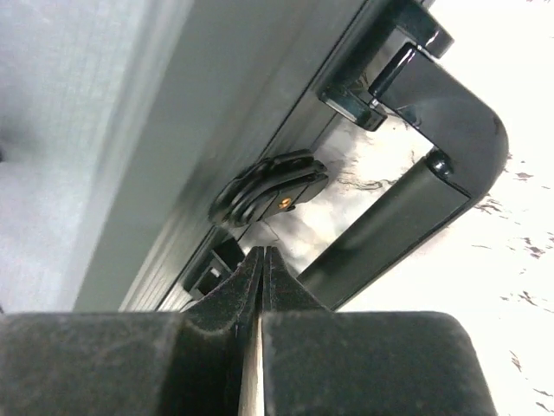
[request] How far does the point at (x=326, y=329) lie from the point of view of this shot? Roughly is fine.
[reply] 3 centimeters
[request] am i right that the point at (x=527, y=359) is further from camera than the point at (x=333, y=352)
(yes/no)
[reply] yes
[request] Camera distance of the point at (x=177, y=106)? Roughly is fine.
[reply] 7 centimeters
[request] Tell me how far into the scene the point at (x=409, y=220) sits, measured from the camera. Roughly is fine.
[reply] 13 centimeters
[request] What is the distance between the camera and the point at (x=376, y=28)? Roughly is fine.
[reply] 9 centimeters
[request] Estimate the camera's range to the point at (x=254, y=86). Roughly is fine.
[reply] 8 centimeters
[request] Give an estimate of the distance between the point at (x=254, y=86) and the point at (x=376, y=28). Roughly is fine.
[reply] 4 centimeters
